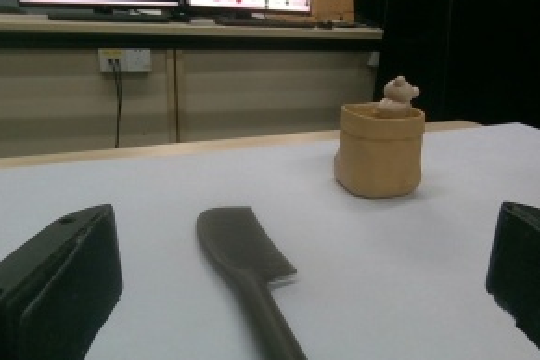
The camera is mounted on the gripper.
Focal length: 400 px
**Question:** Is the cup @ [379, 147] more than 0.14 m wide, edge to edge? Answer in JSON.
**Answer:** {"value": false}

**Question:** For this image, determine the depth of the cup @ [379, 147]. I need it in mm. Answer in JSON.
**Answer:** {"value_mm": 359}

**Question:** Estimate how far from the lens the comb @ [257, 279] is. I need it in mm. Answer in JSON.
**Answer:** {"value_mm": 248}

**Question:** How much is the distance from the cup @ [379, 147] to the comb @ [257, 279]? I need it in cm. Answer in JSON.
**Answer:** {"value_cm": 18.1}

